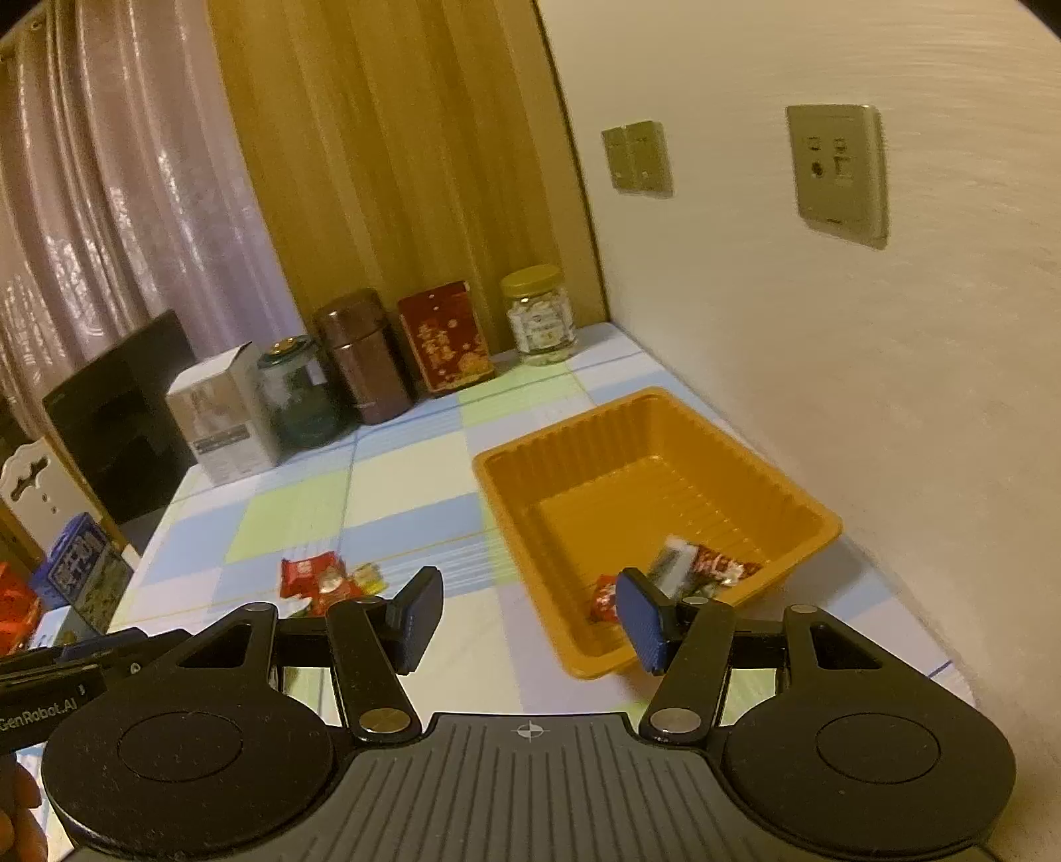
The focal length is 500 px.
Prompt: Camera-wise, the orange tray seen at (x=587, y=495) or the brown canister seen at (x=355, y=333), which is closer?
Response: orange tray

Prompt: Please check if the brown canister seen at (x=355, y=333)'s width goes beyond 20 cm. Answer yes or no.
Response: no

Prompt: Compute the norm of the vector from the brown canister seen at (x=355, y=333) to the orange tray seen at (x=587, y=495). Report lengths in centimeters. Number only.
Response: 42.6

